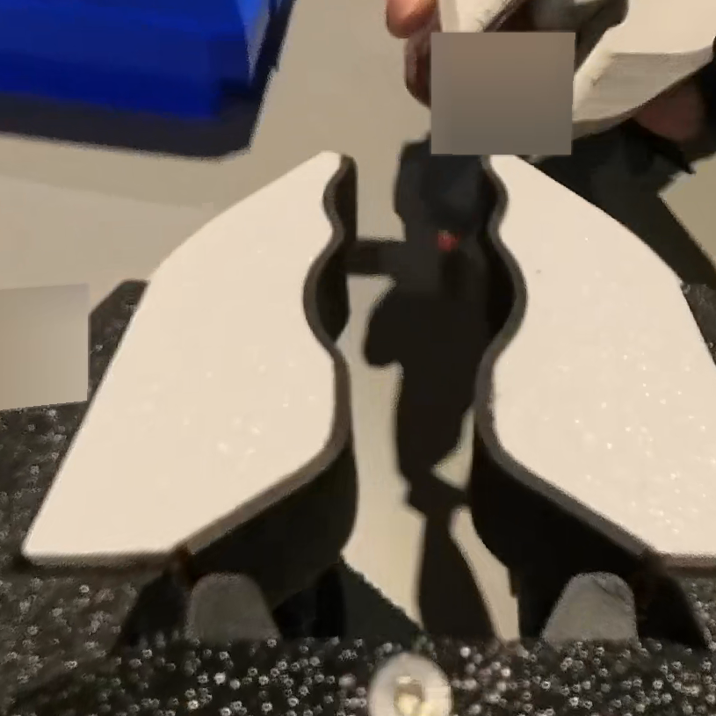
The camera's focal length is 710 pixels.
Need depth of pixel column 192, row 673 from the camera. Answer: 2.2 inches
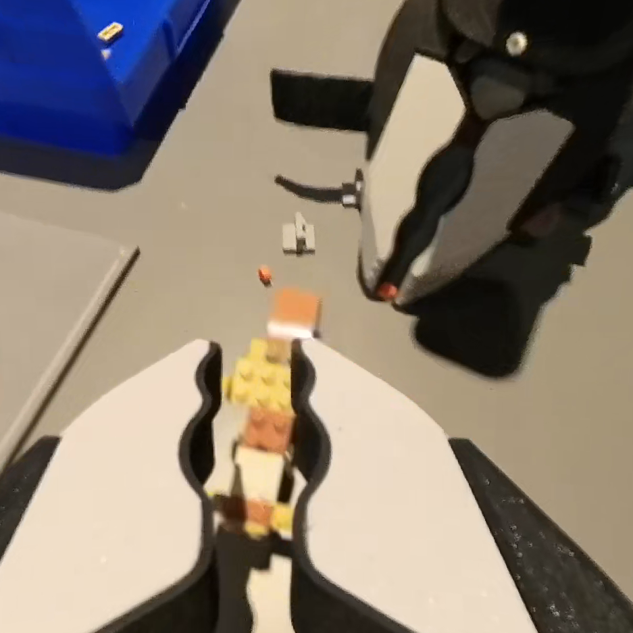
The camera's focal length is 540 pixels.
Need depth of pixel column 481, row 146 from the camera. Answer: 9.1 inches
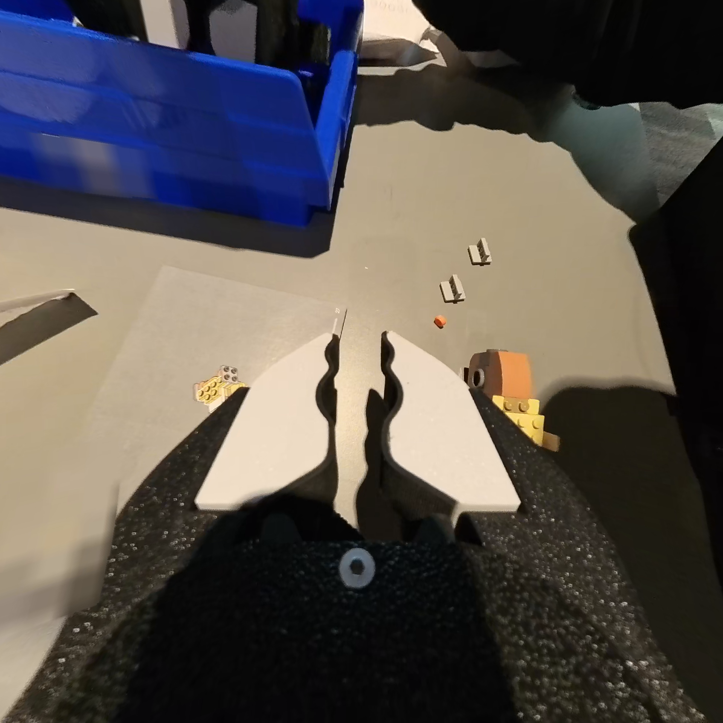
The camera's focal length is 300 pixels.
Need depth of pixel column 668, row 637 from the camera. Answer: 6.6 inches
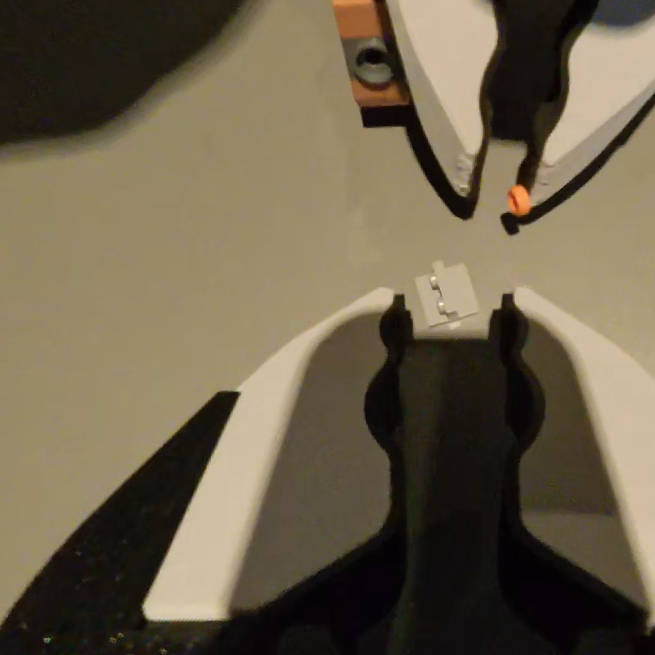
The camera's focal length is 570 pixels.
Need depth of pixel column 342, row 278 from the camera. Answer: 7.1 inches
